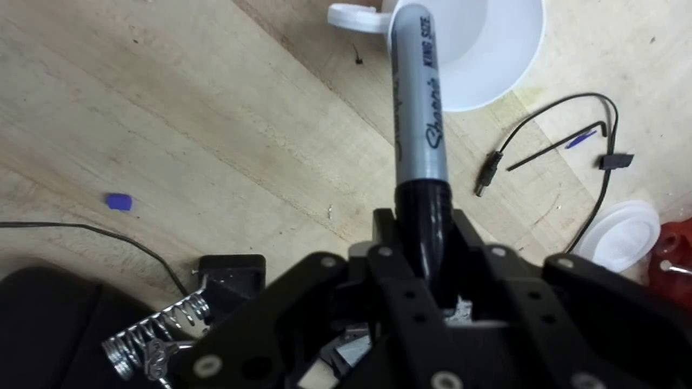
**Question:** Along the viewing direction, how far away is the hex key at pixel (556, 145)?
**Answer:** 13.2 inches

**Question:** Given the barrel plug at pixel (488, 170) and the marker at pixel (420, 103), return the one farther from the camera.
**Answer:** The barrel plug

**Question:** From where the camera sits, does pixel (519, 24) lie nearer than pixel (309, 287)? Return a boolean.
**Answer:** False

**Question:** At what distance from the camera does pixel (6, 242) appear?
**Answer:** 11.7 inches

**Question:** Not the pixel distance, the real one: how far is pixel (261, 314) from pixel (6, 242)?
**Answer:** 12.1 inches

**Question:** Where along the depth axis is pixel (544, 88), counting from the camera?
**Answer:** 12.0 inches

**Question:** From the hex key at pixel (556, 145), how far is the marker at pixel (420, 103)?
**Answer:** 8.9 inches

